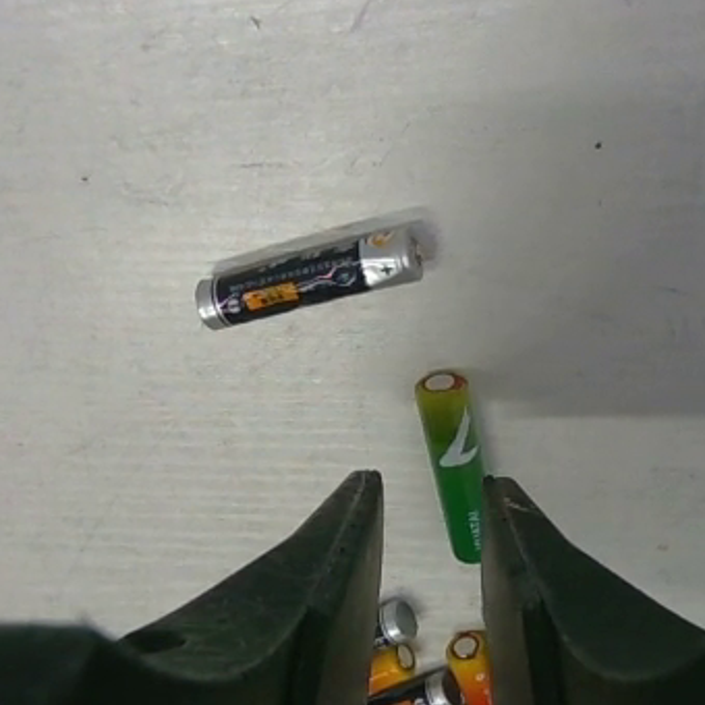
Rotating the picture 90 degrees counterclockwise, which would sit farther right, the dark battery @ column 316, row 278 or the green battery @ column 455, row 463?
the green battery

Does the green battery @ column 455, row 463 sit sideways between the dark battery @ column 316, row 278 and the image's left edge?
no

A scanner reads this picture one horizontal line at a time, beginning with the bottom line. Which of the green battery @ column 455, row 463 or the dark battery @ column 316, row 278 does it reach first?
the green battery

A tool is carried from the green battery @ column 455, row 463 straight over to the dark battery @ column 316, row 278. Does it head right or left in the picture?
left

